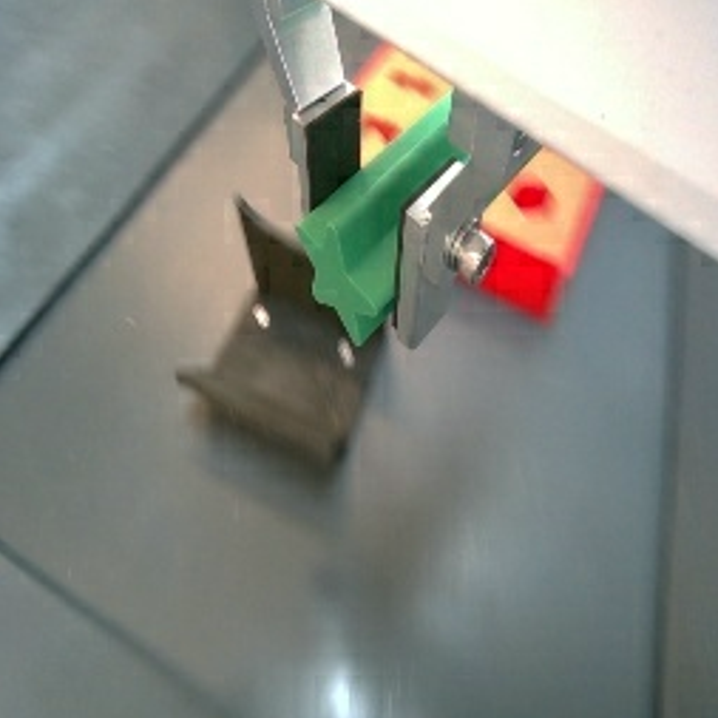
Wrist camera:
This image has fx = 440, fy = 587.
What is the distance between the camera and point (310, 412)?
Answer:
It's about 32.5cm away.
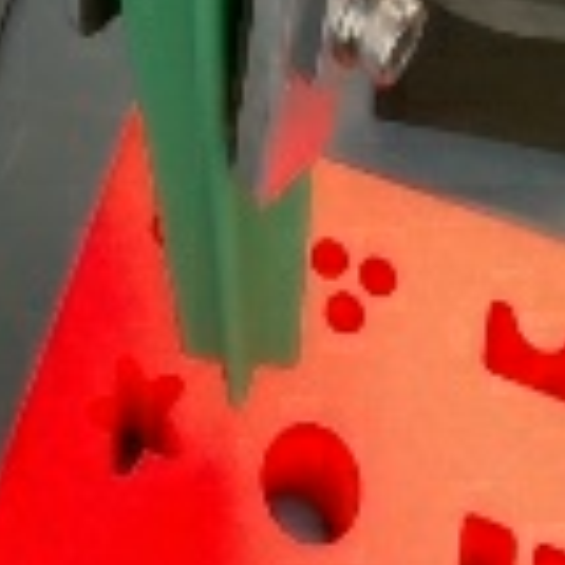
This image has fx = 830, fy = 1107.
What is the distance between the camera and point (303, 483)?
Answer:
It's about 34.0cm away.
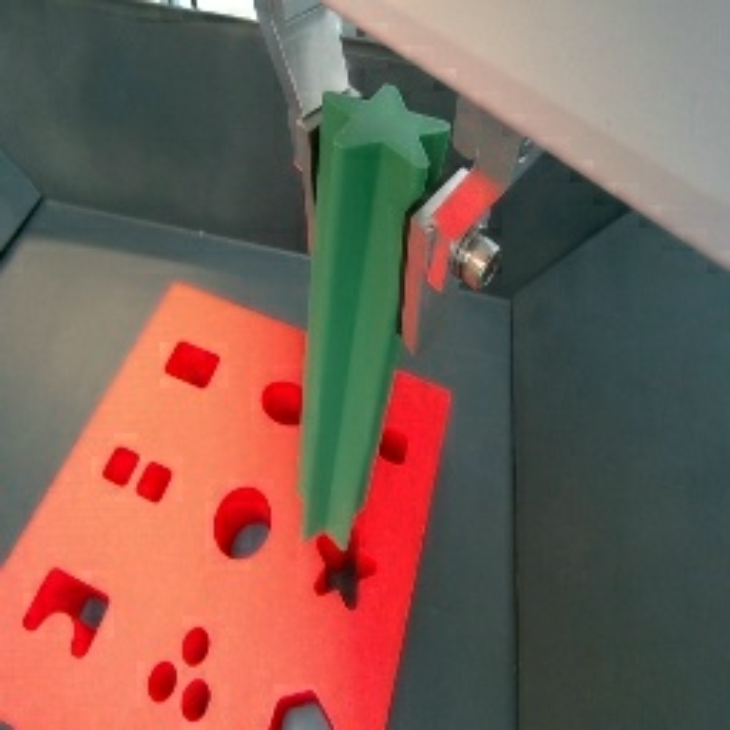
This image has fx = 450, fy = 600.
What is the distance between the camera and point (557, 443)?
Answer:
It's about 33.0cm away.
